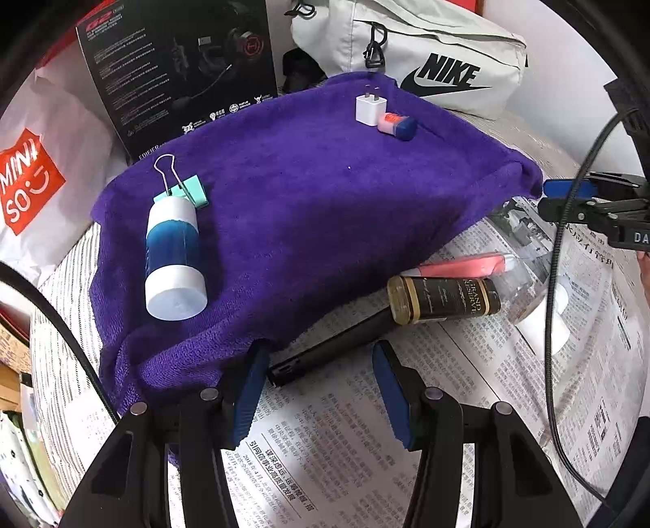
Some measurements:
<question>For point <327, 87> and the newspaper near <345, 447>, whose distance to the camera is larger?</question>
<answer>Point <327, 87>, it's more distant.</answer>
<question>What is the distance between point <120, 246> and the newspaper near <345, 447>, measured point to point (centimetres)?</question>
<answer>About 19.4 cm.</answer>
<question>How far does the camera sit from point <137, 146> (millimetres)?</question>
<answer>Close to 203 mm.</answer>
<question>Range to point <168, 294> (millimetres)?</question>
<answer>The depth is 108 mm.</answer>
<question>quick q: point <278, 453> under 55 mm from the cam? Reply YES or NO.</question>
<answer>NO</answer>
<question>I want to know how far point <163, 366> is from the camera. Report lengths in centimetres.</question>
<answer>The depth is 8.7 cm.</answer>
